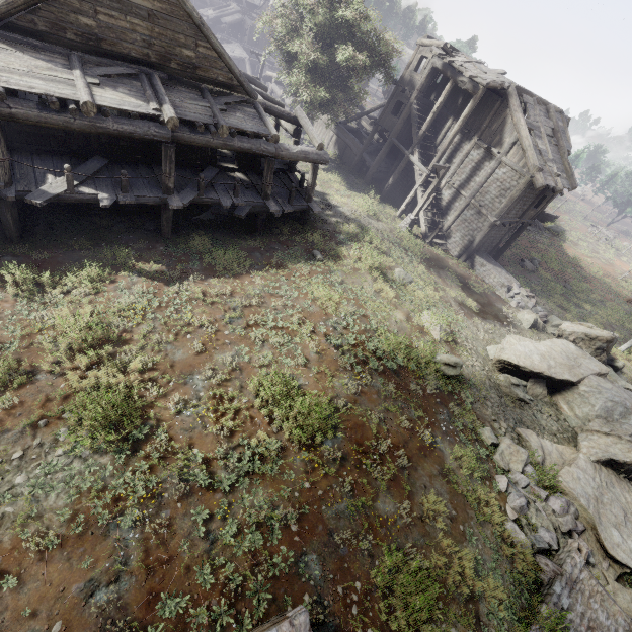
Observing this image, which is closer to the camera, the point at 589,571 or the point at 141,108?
the point at 589,571

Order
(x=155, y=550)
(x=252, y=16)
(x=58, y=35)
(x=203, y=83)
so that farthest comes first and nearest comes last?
(x=252, y=16) > (x=203, y=83) > (x=58, y=35) > (x=155, y=550)

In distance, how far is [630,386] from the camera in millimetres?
17424

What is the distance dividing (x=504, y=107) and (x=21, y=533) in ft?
91.1

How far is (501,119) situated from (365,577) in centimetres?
2481

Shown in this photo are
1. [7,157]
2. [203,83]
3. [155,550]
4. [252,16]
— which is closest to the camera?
[155,550]

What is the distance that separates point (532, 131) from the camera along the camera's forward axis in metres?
19.5

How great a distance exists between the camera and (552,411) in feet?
44.9

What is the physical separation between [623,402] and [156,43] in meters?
22.1

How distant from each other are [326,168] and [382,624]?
26.4m

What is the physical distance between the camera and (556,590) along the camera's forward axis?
7156 mm

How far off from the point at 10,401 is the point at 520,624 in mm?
11705

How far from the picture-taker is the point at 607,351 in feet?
58.8

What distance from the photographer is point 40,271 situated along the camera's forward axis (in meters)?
10.1

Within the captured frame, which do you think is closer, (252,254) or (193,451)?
(193,451)

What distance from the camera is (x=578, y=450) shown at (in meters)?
11.8

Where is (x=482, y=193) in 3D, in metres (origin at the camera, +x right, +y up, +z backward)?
(11.08, 8.11, -21.75)

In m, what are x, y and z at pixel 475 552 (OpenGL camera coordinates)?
(3.63, -5.39, -7.38)

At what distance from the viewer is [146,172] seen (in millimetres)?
12528

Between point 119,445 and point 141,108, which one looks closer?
point 119,445

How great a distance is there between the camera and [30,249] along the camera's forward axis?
10547 millimetres

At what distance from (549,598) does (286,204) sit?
1562cm

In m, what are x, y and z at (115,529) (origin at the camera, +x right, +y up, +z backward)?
(-3.64, -3.88, -5.83)
